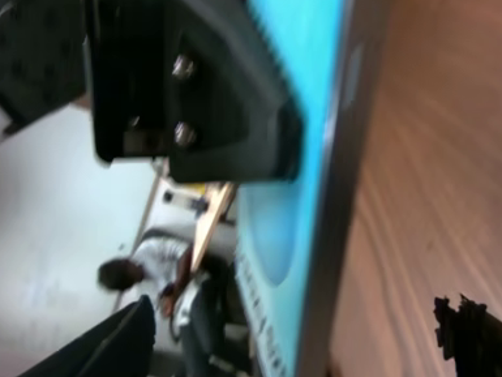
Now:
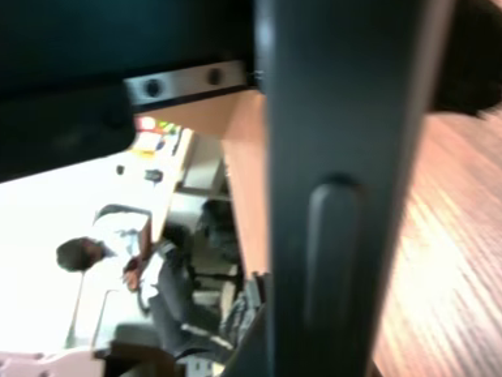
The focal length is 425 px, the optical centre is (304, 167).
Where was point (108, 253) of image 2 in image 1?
[147, 276]
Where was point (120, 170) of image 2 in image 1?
[168, 197]
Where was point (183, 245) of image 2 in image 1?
[219, 277]
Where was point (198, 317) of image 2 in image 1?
[227, 352]
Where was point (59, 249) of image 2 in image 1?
[101, 268]
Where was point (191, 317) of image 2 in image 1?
[218, 351]
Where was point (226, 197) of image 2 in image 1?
hidden
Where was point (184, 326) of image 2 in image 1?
[211, 360]
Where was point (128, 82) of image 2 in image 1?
moved
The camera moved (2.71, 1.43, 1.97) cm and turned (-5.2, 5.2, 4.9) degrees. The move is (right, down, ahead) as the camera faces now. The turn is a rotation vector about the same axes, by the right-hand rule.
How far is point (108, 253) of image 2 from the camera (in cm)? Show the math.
In image 1: (147, 276)
Lens distortion: small
Without the rotation = (147, 276) rotated by (5.2, -5.2, -4.9) degrees = (114, 254)
Disparity in x = 114 - 108 = 6 px, too small to triangulate
Depth: about 255.1 cm
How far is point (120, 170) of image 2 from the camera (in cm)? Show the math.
In image 1: (168, 197)
Lens distortion: small
Without the rotation = (168, 197) rotated by (5.2, -5.2, -4.9) degrees = (126, 172)
Disparity in x = 126 - 120 = 6 px, too small to triangulate
Depth: about 237.6 cm
